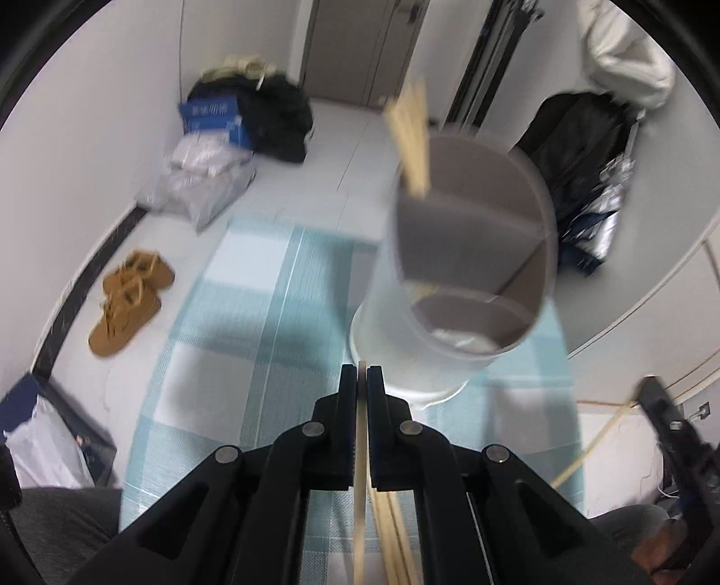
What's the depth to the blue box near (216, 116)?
816 millimetres
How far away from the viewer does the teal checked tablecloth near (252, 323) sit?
239 millimetres
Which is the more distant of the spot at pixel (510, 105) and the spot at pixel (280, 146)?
the spot at pixel (280, 146)
